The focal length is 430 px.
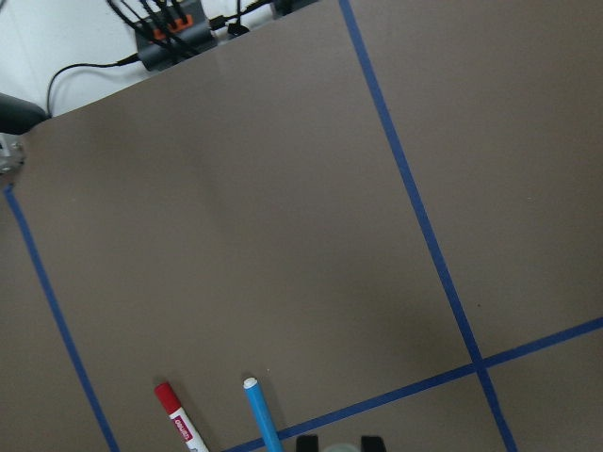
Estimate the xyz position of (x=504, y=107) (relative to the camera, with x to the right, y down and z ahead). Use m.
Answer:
(0.196, -0.113, 0.419)

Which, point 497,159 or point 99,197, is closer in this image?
point 497,159

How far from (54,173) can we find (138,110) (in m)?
0.116

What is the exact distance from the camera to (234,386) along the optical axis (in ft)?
1.501

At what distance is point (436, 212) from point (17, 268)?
45.2 cm

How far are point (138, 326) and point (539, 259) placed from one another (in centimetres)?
41.4

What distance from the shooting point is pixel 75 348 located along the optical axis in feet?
1.552

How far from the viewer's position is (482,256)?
1.401ft

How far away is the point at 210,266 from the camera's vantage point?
454 mm

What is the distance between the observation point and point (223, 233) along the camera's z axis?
0.451 metres

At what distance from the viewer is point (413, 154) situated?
429 mm

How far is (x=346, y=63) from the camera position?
1.417 ft

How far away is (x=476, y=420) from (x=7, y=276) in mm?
520

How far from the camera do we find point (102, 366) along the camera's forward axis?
47.1 cm

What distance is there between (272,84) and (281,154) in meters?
0.072

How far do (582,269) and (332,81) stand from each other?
1.001 ft

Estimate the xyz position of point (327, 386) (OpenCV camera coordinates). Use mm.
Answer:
(26, 167, 448)

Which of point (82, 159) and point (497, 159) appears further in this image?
point (82, 159)

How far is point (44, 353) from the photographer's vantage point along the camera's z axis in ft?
1.565

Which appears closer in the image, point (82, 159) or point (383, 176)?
point (383, 176)

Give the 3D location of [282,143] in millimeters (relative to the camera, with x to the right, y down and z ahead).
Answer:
(-20, -82, 441)
